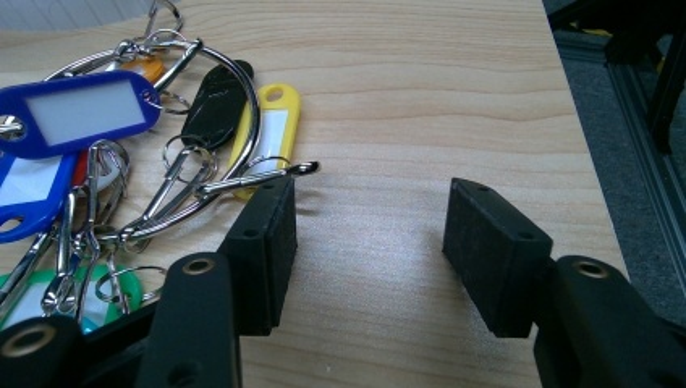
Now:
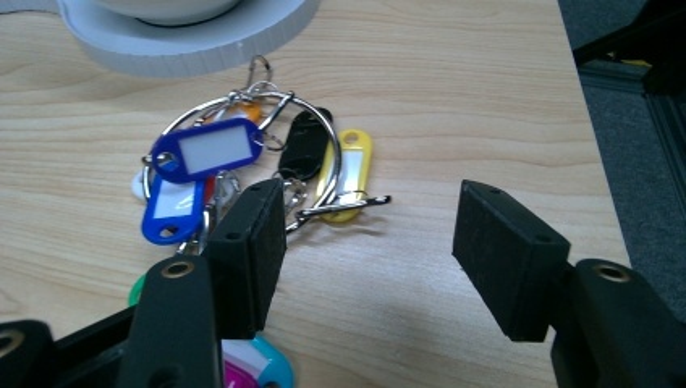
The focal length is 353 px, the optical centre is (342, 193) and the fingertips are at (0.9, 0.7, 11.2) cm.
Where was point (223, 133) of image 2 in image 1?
[98, 92]
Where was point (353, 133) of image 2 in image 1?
[277, 89]
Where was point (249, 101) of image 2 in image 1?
[147, 54]
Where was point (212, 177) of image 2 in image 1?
[84, 149]
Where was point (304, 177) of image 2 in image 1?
[213, 144]
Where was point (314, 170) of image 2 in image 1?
[225, 136]
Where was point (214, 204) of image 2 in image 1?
[87, 185]
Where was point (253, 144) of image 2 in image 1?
[146, 106]
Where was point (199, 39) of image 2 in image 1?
out of view
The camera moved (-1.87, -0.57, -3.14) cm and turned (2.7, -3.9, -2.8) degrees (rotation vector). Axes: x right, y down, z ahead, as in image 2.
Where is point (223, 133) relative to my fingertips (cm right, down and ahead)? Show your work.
Match in image 1: (98, 92)
Lens distortion: small
Corrected for the turn = (98, 92) rotated by (-2.7, 3.9, 2.8) degrees = (139, 103)
Parallax in x = 139 - 223 = -84 px
Pixels from centre = 139 - 342 = -203 px
Depth = (focal length * move right - pixels from centre * move ahead) / parallax = (353 * (-1.87) - (-203) * (-3.14)) / (-84) = (-660.11 - 637.42) / (-84) = -1297.53 / (-84) = 15.4 cm
Right of the camera = (x - centre x) * depth / focal length = (223 - 342) * 15.4 / 353 = -5.2 cm
Down from the camera = (y - centre y) * depth / focal length = (133 - 193) * 15.4 / 353 = -2.6 cm
From the fingertips = (right, down, depth) - fingertips = (-5.2, -2.6, 15.4) - (0.9, 0.7, 11.2) = (-6.1, -3.3, 4.2) cm
Between the fingers? no
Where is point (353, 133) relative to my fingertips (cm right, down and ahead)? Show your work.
Match in image 1: (277, 89)
Lens distortion: small
Corrected for the turn = (277, 89) rotated by (-2.7, 3.9, 2.8) degrees = (307, 105)
Parallax in x = 307 - 353 = -46 px
Pixels from centre = 307 - 342 = -35 px
Depth = (focal length * move right - pixels from centre * move ahead) / parallax = (353 * (-1.87) - (-35) * (-3.14)) / (-46) = (-660.11 - 109.9) / (-46) = -770.01 / (-46) = 16.7 cm
Right of the camera = (x - centre x) * depth / focal length = (353 - 342) * 16.7 / 353 = 0.5 cm
Down from the camera = (y - centre y) * depth / focal length = (133 - 193) * 16.7 / 353 = -2.8 cm
From the fingertips = (right, down, depth) - fingertips = (0.5, -2.8, 16.7) - (0.9, 0.7, 11.2) = (-0.4, -3.5, 5.5) cm
Between the fingers? no
